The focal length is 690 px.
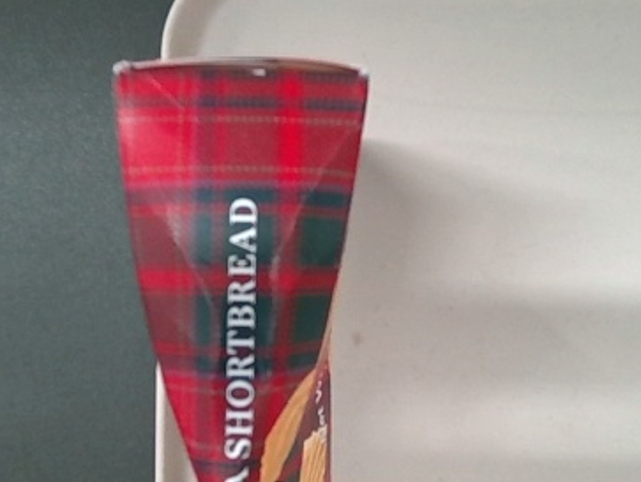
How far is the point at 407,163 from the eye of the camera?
0.238 meters

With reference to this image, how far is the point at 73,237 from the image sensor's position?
23.9 centimetres

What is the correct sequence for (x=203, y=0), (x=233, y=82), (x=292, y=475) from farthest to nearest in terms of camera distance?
(x=203, y=0)
(x=292, y=475)
(x=233, y=82)

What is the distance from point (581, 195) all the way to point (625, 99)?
35mm

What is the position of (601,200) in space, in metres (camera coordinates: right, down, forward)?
(0.096, -0.013, 0.239)

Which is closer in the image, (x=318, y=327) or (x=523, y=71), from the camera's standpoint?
(x=318, y=327)

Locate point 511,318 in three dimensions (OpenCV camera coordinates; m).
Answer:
(0.066, 0.027, 0.239)

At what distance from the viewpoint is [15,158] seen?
0.238m

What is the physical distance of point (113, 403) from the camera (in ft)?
0.784

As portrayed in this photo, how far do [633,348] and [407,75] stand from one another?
12.3 cm

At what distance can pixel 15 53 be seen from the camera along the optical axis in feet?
0.782

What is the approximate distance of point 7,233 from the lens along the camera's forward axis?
0.239 meters

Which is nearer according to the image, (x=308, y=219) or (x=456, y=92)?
(x=308, y=219)

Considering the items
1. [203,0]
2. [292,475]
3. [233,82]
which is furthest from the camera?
[203,0]

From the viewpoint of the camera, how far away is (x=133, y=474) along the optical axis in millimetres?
239

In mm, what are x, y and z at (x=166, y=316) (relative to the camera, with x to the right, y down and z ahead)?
(-26, 13, 114)

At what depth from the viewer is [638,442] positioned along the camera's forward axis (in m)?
0.239

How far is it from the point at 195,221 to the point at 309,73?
0.031 meters

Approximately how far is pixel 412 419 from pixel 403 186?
81mm

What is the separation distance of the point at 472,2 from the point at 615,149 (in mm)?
69

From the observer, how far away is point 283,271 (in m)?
0.114

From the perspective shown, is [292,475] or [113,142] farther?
[113,142]

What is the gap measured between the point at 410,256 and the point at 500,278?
32 mm
